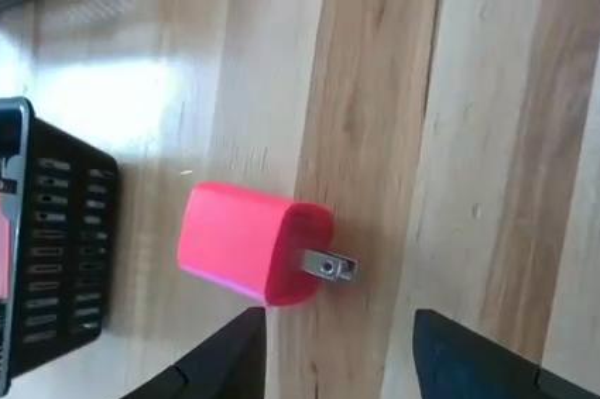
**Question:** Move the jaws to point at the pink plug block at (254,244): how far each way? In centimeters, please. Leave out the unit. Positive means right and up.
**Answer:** [-2.3, +1.2]

